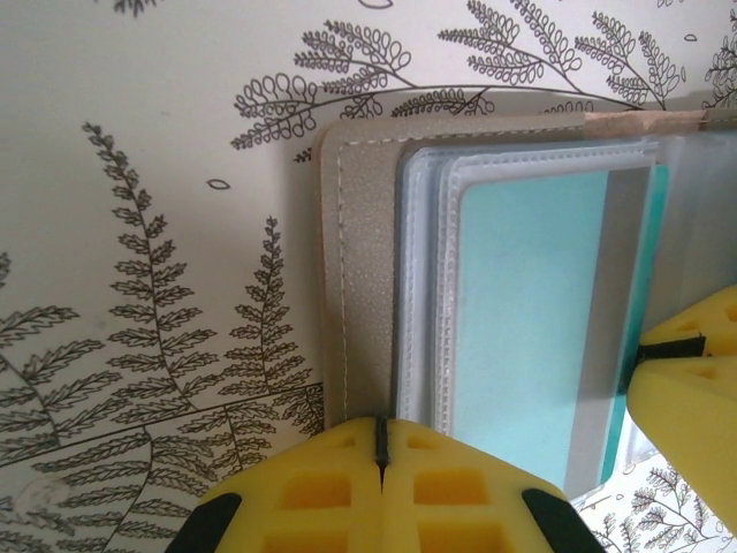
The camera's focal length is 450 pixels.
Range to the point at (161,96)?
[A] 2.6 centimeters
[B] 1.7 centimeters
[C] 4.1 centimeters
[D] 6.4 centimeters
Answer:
[D] 6.4 centimeters
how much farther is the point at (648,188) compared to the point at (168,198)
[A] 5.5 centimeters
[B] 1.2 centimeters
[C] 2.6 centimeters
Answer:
[C] 2.6 centimeters
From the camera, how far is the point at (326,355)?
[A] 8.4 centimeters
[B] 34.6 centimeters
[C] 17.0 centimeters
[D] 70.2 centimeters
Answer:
[A] 8.4 centimeters
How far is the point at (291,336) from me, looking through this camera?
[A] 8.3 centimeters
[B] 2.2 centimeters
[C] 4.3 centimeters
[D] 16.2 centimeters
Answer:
[A] 8.3 centimeters
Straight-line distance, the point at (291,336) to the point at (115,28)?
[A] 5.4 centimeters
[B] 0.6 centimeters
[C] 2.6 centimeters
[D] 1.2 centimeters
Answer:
[A] 5.4 centimeters
